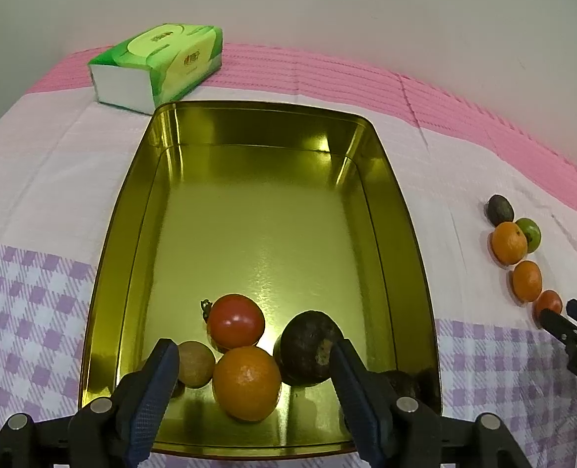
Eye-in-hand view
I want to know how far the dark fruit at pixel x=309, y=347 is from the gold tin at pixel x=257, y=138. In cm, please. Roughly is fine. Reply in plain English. A straight line from the dark fruit at pixel x=309, y=347 to the gold tin at pixel x=257, y=138 would be 18 cm long.
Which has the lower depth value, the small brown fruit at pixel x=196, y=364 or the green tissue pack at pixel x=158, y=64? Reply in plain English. Of the small brown fruit at pixel x=196, y=364 and the green tissue pack at pixel x=158, y=64, the lower depth value goes to the small brown fruit.
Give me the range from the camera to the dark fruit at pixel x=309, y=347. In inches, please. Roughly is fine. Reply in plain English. The dark fruit at pixel x=309, y=347 appears at a camera distance of 6 in.
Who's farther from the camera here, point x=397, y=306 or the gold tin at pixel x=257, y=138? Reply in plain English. Given point x=397, y=306 and the gold tin at pixel x=257, y=138, the farther one from the lens is the gold tin at pixel x=257, y=138.
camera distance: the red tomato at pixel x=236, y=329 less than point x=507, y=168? Yes
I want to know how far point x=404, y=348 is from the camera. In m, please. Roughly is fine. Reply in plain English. The estimated depth of point x=404, y=348 from the camera is 0.17 m.
